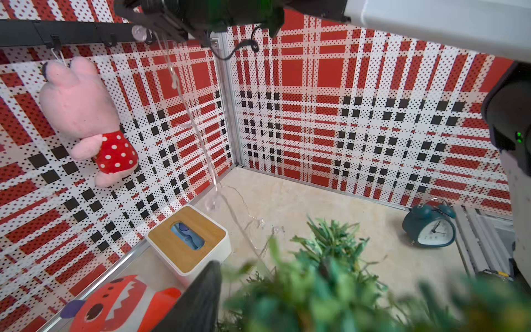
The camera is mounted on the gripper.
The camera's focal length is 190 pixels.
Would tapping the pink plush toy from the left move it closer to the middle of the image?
Yes.
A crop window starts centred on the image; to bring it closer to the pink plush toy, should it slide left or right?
Left.
